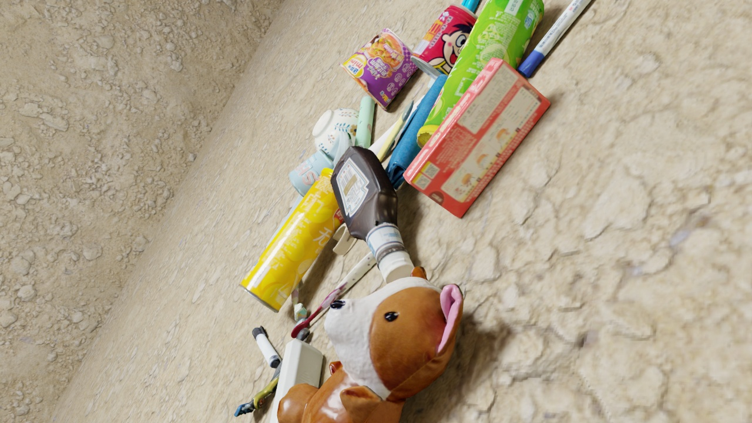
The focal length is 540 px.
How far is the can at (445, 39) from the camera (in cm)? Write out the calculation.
Opposite edges: (478, 0), (428, 75)
True size across the view: about 12.7 cm
Apparent size = sqrt((478 - 428)^2 + (75 - 0)^2) = 90 px
Depth = focal length * true size / apparent size = 540 * 12.7 / 90 = 76.2 cm
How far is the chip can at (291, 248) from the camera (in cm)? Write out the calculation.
Opposite edges: (333, 170), (247, 290)
True size across the view: about 21.5 cm
Apparent size = sqrt((333 - 247)^2 + (290 - 170)^2) = 148 px
Depth = focal length * true size / apparent size = 540 * 21.5 / 148 = 78.4 cm
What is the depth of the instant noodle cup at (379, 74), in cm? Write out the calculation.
Opposite edges: (342, 64), (387, 110)
True size across the view: about 10.7 cm
Apparent size = sqrt((387 - 342)^2 + (110 - 64)^2) = 64 px
Depth = focal length * true size / apparent size = 540 * 10.7 / 64 = 90.3 cm
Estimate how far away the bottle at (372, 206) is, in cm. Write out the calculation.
Opposite edges: (348, 148), (396, 280)
True size across the view: about 16.7 cm
Apparent size = sqrt((396 - 348)^2 + (280 - 148)^2) = 140 px
Depth = focal length * true size / apparent size = 540 * 16.7 / 140 = 64.4 cm
